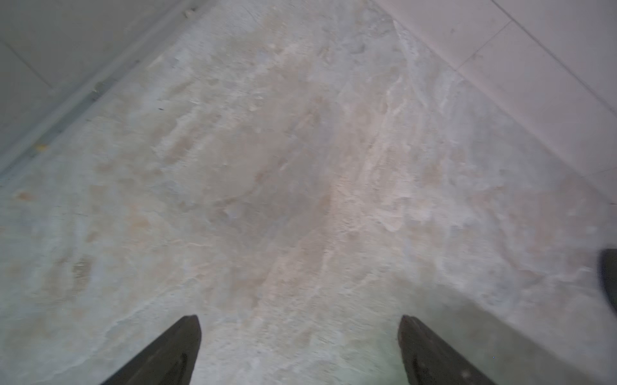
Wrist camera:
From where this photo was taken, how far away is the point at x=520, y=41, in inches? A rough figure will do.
13 in
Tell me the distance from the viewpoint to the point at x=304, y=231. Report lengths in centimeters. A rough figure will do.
22 cm
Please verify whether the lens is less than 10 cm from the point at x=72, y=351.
No
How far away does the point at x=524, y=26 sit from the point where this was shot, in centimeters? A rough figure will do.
31 cm
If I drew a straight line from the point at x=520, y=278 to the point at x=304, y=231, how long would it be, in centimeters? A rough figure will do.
31 cm
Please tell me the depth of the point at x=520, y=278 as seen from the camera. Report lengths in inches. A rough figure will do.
11 in
